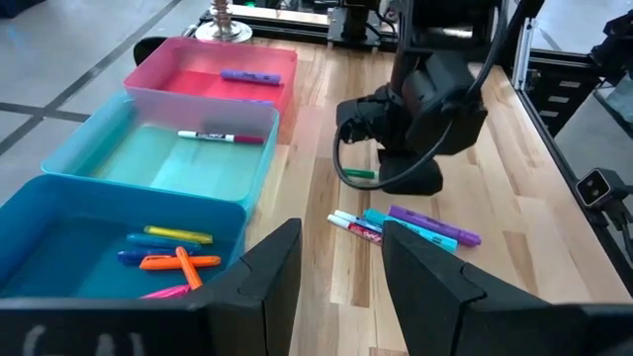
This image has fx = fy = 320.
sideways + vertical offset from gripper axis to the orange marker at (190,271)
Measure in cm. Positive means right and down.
[-15.2, +15.8]
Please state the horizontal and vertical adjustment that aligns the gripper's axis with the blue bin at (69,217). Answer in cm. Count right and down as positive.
[-32.5, +12.4]
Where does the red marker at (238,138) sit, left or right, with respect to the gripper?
left
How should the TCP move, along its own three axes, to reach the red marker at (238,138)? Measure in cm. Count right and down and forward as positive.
[-13.8, +5.6, +40.5]
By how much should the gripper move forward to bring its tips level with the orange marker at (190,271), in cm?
19.9
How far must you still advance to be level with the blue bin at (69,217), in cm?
26.3
